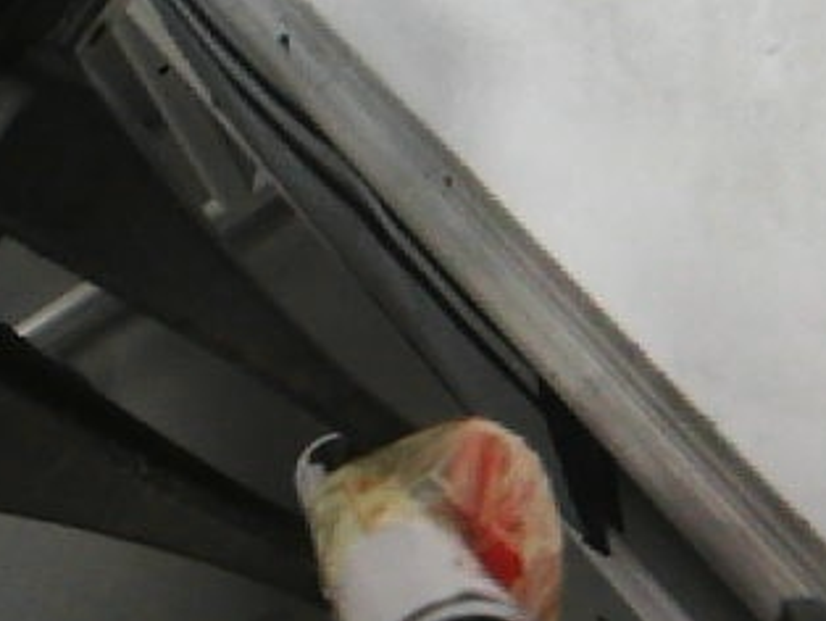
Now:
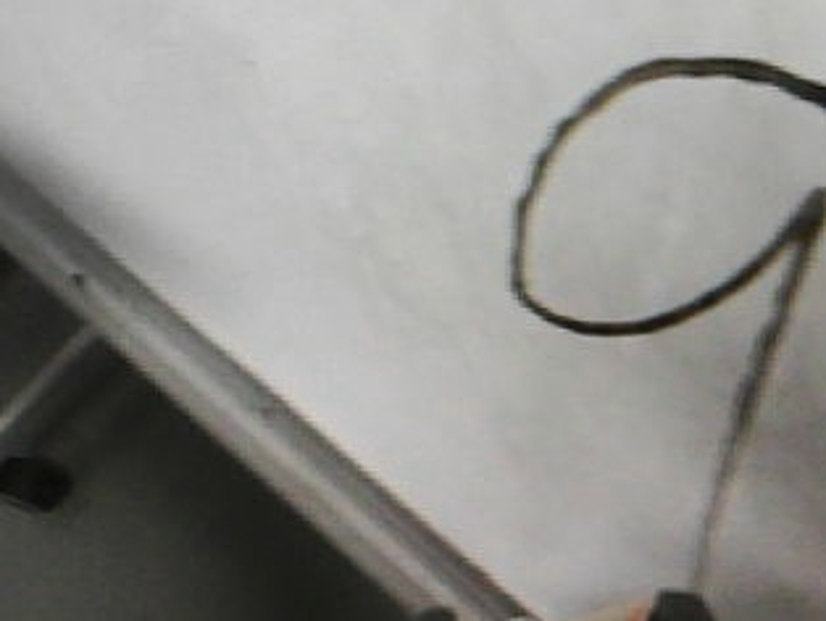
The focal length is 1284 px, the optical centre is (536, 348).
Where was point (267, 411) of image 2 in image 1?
[451, 179]
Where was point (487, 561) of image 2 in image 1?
[653, 340]
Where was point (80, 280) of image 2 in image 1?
[286, 38]
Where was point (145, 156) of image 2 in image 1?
out of view
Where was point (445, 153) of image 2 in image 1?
out of view
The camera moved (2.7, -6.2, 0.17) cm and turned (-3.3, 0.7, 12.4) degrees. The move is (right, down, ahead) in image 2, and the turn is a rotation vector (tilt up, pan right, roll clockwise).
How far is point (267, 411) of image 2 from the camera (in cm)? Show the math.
Same point in image 1: (451, 179)
Lens distortion: small
Without the rotation = (451, 179) rotated by (3.3, -0.7, -12.4) degrees = (392, 128)
Shift in y = 128 − 411 = -283 px
Pixels from centre = 128 − 348 = -220 px
Depth = (focal length × move down − pixels from centre × move ahead) / shift = (1284 × (-6.2) − (-220) × 0.17) / (-283) = (-7960.8 − (-37.4)) / (-283) = -7923.4 / (-283) = 28.0 cm
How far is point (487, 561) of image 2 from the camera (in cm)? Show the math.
Same point in image 1: (653, 340)
Lens distortion: small
Without the rotation = (653, 340) rotated by (3.3, -0.7, -12.4) degrees = (625, 243)
Shift in y = 243 − 561 = -318 px
Pixels from centre = 243 − 348 = -105 px
Depth = (focal length × move down − pixels from centre × move ahead) / shift = (1284 × (-6.2) − (-105) × 0.17) / (-318) = (-7960.8 − (-17.85)) / (-318) = -7942.95 / (-318) = 25.0 cm
